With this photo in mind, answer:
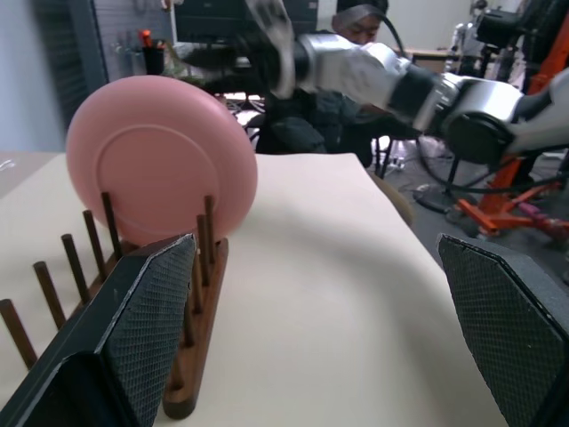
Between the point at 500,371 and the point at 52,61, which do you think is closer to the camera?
the point at 500,371

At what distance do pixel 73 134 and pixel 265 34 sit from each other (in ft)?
0.70

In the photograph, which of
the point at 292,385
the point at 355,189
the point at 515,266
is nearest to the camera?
the point at 515,266

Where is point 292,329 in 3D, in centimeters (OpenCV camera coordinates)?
(0.5, 10.4, 32.2)

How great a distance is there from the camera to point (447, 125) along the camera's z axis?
358 mm

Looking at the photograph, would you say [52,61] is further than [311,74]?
Yes

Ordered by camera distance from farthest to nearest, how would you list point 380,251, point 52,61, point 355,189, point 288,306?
point 52,61
point 355,189
point 380,251
point 288,306

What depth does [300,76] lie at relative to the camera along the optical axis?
399 mm

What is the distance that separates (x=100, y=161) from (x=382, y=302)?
31.1 cm

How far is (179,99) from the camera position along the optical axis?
0.999ft

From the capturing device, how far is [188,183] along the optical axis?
34.2cm

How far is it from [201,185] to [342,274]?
18.4 cm

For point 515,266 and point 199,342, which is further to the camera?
point 199,342

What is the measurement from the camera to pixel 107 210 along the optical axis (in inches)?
13.51

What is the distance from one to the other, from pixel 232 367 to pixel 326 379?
76 millimetres

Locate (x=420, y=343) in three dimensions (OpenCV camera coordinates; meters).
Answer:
(0.121, 0.115, 0.315)

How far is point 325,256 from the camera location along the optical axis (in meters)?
0.43

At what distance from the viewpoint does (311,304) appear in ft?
1.16

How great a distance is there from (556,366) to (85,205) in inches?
15.41

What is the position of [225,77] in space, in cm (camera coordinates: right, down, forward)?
(-6.8, -15.7, 39.1)

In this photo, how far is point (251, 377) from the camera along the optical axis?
0.906ft

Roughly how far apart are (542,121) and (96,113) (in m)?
0.40

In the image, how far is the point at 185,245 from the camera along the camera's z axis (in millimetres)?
96
